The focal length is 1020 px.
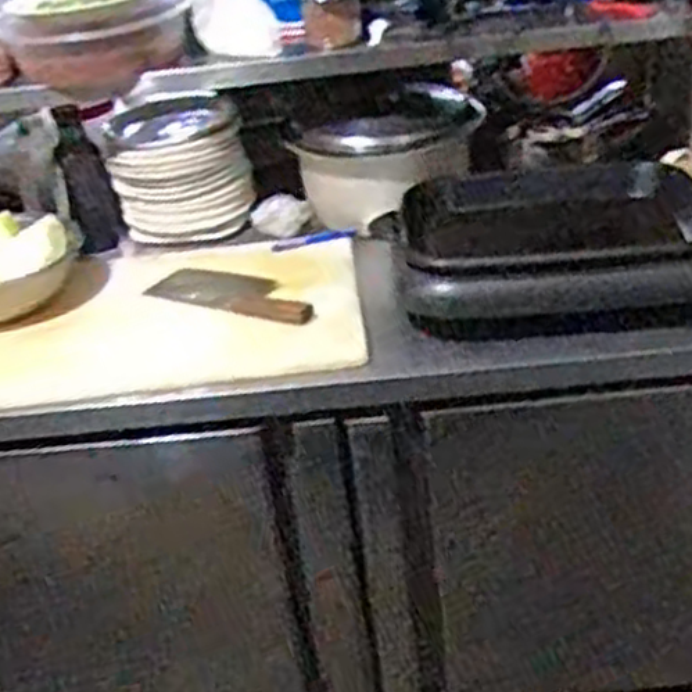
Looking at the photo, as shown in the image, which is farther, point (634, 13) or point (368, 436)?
point (634, 13)

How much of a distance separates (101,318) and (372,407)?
0.408 m

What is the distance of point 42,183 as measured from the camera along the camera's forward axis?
5.253ft

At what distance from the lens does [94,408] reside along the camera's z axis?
127.3 cm

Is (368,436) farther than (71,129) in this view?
No

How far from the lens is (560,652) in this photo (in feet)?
4.970

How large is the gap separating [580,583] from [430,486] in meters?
0.293

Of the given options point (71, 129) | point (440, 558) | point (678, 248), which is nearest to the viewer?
point (678, 248)

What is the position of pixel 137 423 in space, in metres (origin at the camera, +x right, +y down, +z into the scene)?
(-0.260, 0.097, 1.269)

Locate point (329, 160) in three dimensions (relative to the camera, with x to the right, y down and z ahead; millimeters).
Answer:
(-25, -283, 1548)

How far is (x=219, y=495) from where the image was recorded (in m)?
1.344

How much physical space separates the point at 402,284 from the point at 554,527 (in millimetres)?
400

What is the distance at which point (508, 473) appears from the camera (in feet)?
4.438

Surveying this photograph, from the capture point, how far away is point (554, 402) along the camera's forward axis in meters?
1.272

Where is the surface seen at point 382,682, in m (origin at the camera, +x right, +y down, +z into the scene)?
(0.055, 0.511, 1.541)

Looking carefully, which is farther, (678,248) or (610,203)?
(610,203)

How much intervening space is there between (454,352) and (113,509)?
50.0cm

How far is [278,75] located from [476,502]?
26.44 inches

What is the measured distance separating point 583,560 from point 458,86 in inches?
30.52

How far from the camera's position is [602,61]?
5.203ft

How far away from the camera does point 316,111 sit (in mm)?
1594

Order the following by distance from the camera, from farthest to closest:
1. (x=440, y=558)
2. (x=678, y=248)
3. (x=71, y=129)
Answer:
(x=71, y=129) → (x=440, y=558) → (x=678, y=248)

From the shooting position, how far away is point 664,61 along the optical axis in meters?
1.555
